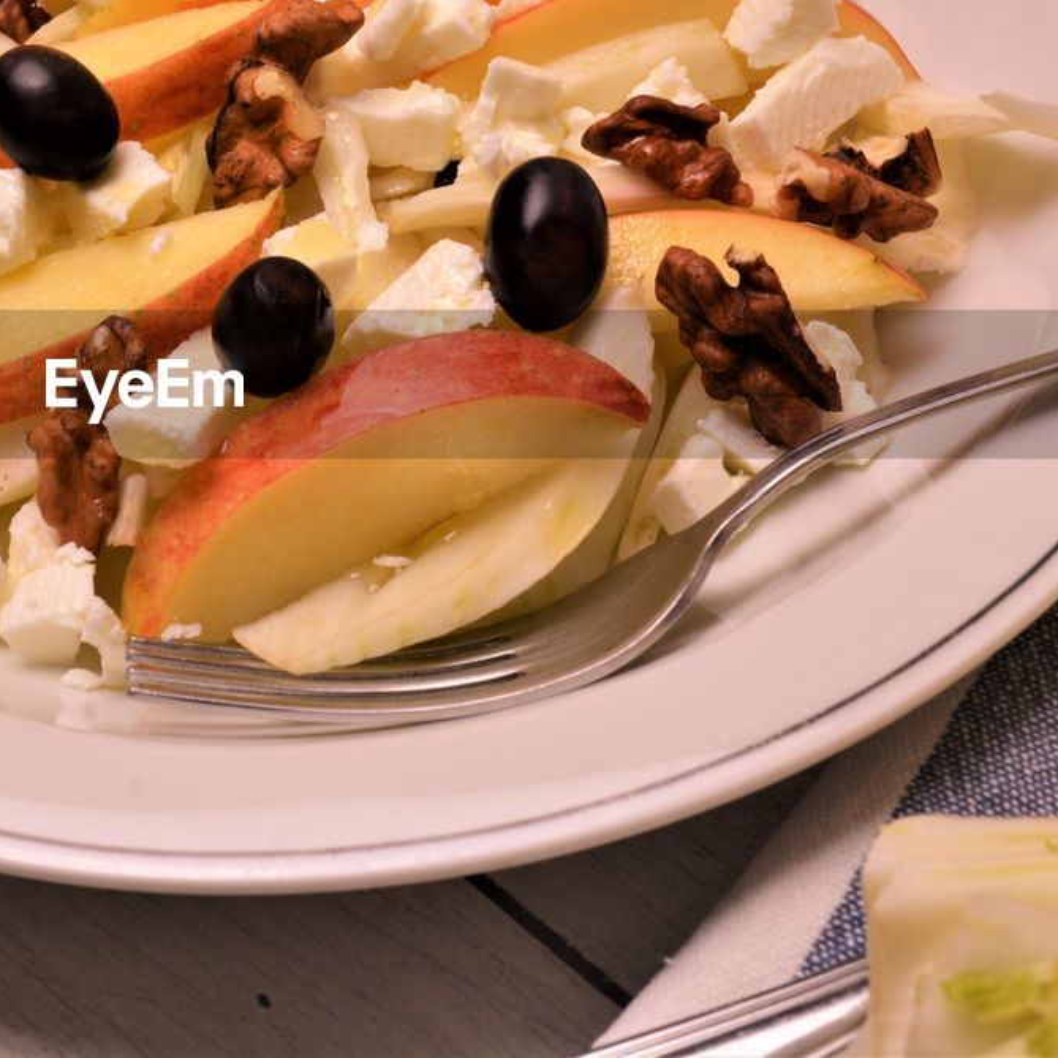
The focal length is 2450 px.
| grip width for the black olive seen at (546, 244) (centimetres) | 1.6 |
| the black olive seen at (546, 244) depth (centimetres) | 31.9 |
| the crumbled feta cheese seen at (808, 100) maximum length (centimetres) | 2.7 |
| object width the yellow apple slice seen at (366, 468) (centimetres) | 2.4 |
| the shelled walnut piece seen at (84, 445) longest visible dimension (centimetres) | 3.1 |
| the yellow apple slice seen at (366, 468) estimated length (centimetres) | 6.8 |
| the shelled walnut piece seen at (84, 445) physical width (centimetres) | 1.2 |
